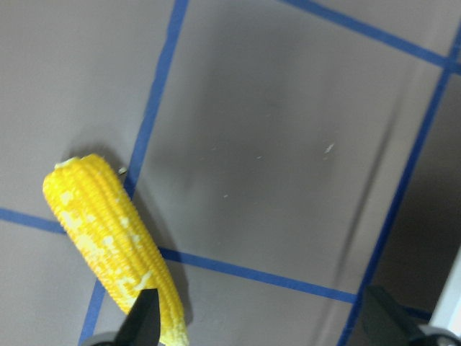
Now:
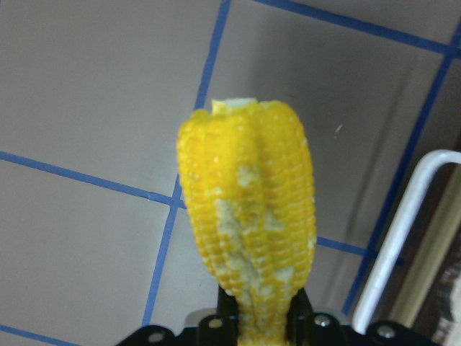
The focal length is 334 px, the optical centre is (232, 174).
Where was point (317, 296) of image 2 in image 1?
out of view
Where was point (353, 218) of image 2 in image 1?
[343, 258]
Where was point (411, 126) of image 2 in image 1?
[408, 148]
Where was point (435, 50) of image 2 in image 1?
[434, 61]
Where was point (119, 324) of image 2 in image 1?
out of view
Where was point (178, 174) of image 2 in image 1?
hidden
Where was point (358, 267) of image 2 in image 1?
[347, 316]
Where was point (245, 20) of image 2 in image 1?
out of view
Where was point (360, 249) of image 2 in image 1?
[349, 296]
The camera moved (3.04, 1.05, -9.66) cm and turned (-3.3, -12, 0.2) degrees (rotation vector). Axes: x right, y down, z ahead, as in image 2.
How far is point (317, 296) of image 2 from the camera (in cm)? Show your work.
Match in image 1: out of view, so can't triangulate
Estimated depth ≈ 42.1 cm
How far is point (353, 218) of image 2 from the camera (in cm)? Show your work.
Match in image 1: (343, 258)
Lens distortion: small
Corrected for the turn = (343, 258) rotated by (3.3, 12, -0.2) degrees = (426, 244)
Parallax in x = 426 - 353 = 73 px
Pixels from centre = 426 - 232 = 194 px
Depth = (focal length · move right - pixels from centre · move ahead) / parallax = (334 · 3.04 - 194 · (-9.66)) / 73 = (1015.36 - (-1874.04)) / 73 = 2889.4 / 73 = 39.6 cm
